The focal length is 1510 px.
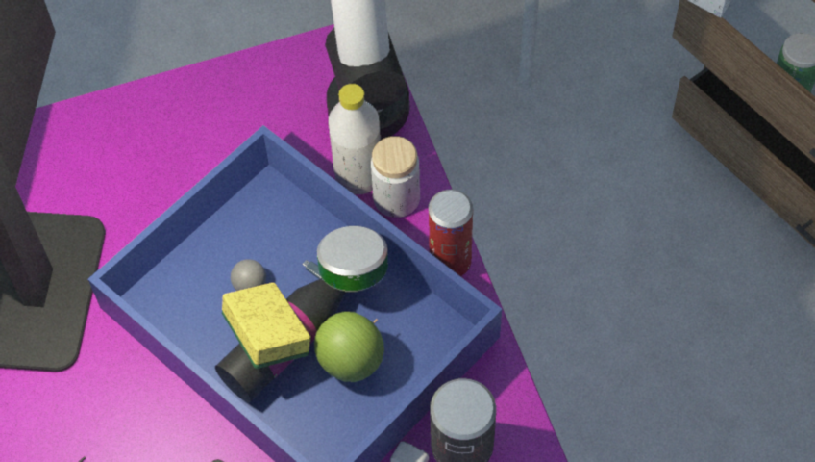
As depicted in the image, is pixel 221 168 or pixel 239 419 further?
pixel 221 168

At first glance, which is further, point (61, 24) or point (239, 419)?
point (61, 24)

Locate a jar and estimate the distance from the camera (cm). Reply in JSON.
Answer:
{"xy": [395, 176], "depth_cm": 185.6}

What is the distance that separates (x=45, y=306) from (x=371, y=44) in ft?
1.702

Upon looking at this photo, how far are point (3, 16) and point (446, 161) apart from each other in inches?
57.70

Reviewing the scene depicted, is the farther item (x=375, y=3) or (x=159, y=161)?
(x=159, y=161)

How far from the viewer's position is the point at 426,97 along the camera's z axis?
3.173m

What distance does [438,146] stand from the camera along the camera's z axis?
3.109 metres

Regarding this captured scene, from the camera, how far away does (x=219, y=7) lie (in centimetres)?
330.8

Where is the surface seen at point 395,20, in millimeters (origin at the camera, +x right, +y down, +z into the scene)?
(-26, -457, 3279)

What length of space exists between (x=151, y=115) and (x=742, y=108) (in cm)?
150.7

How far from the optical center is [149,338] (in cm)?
179.9

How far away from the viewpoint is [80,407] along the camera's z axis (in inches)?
71.42

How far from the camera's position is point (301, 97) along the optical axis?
2.041 meters

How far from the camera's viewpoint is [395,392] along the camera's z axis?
1813 mm

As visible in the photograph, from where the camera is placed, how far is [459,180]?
3.066 meters

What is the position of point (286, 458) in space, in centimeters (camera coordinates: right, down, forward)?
(-13.8, 25.9, 171.8)

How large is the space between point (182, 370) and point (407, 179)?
0.360m
